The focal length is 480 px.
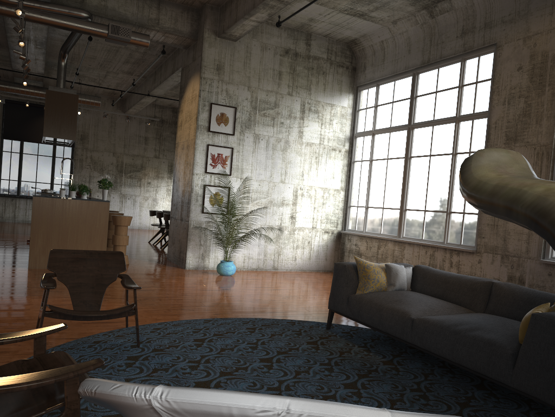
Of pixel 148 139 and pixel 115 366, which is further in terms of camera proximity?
pixel 148 139

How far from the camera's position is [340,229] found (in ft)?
37.0

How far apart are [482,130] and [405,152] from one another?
1816mm

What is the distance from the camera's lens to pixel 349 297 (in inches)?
210

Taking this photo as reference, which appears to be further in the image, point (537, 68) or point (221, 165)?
point (221, 165)

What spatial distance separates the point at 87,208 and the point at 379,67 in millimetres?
6677

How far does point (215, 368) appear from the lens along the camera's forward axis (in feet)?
13.3

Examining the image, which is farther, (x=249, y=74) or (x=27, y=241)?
(x=27, y=241)

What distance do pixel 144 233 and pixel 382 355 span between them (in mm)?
14477

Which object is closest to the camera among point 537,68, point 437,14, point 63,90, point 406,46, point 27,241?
point 537,68

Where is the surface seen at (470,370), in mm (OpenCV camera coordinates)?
(1529, 1154, 3803)

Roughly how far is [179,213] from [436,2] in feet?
21.1

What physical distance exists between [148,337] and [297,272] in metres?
6.08

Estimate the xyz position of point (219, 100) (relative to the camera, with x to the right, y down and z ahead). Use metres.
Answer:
(-1.17, -2.51, 9.74)

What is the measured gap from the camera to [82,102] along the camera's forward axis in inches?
613

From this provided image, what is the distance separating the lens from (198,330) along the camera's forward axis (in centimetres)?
518

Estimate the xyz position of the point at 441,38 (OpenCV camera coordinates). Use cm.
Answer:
(303, -340, 884)

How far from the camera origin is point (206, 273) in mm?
9319

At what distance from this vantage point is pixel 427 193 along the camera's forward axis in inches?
355

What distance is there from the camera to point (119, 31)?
347 inches

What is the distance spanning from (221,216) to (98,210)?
2447 mm

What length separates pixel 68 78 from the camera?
1680cm

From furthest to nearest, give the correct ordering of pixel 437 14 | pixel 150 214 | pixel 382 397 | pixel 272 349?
pixel 150 214, pixel 437 14, pixel 272 349, pixel 382 397
